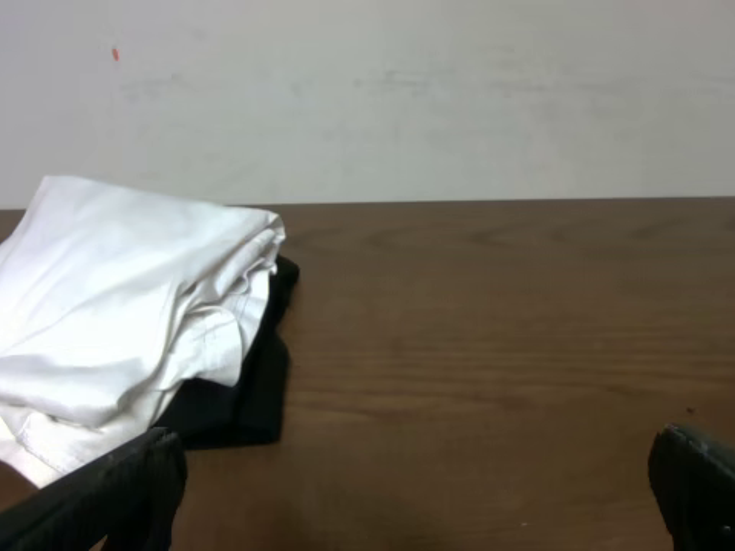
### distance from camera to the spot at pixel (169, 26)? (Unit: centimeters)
51.4 cm

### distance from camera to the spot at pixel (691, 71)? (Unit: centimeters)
55.8 cm

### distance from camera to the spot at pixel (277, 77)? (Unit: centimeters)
54.4 cm

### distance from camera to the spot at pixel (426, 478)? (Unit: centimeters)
28.0 cm

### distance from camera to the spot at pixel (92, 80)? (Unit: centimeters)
53.6 cm

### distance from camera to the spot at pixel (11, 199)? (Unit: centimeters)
59.8 cm

